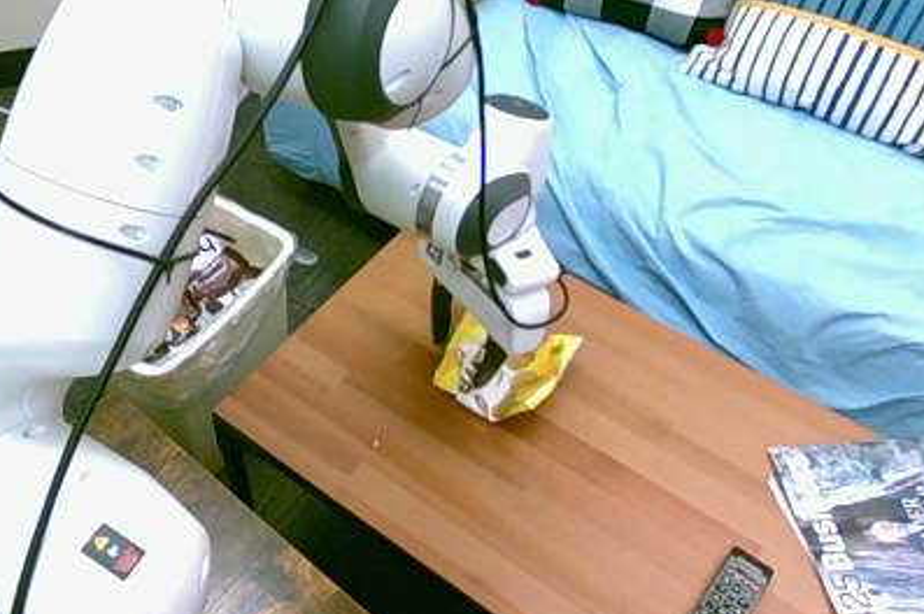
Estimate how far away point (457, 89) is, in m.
0.65
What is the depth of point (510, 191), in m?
0.84
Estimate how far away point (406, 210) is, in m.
0.87
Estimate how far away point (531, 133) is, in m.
0.88
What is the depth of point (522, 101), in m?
0.90
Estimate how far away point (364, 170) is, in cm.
87.1
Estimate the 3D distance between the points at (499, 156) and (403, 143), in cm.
9.2
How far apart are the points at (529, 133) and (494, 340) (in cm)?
24.8
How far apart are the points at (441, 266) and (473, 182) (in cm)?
24.2
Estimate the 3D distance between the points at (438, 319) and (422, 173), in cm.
30.0
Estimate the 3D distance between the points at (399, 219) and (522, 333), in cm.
18.9
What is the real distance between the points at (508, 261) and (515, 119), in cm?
15.0
